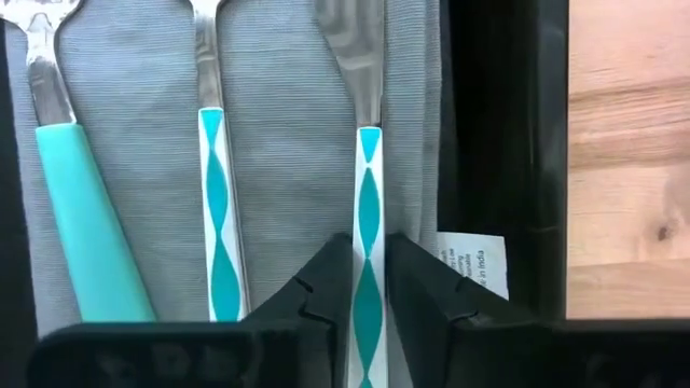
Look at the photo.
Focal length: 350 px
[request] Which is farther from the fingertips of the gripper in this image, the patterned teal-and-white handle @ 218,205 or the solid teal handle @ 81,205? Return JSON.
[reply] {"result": "solid teal handle"}
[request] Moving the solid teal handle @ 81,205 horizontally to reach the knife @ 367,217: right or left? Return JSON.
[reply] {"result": "right"}
